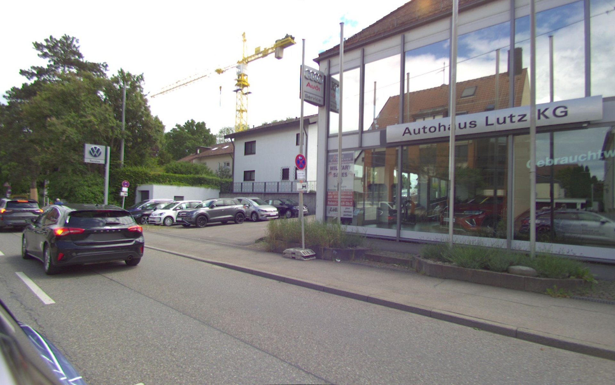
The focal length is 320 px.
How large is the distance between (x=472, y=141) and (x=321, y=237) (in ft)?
21.3

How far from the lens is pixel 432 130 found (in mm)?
9042

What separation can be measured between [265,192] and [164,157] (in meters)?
56.2

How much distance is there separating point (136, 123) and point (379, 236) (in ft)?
91.9

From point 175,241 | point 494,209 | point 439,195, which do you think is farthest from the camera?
point 439,195

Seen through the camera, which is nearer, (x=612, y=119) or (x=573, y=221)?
(x=612, y=119)

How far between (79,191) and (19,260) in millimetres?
21684

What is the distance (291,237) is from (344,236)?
1617 mm

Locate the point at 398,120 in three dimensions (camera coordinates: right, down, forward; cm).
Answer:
(295, -212, 988)

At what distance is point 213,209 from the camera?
59.2ft

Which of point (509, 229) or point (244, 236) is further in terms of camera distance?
point (244, 236)

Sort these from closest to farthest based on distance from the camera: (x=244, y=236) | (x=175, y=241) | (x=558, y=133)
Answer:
(x=558, y=133) < (x=175, y=241) < (x=244, y=236)

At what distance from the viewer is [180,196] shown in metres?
28.4

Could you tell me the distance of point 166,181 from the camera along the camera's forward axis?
101 ft

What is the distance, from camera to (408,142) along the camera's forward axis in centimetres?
974

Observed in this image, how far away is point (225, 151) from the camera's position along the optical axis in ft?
143

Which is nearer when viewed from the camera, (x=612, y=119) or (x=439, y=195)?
(x=612, y=119)

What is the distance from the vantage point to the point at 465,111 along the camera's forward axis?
8640 mm

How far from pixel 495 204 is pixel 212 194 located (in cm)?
2640

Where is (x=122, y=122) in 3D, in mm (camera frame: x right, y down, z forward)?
(-17331, -6386, 30674)

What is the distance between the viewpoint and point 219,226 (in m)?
17.8

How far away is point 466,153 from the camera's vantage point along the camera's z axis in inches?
514

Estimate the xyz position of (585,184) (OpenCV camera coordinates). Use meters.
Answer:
(16.35, -0.39, 18.50)
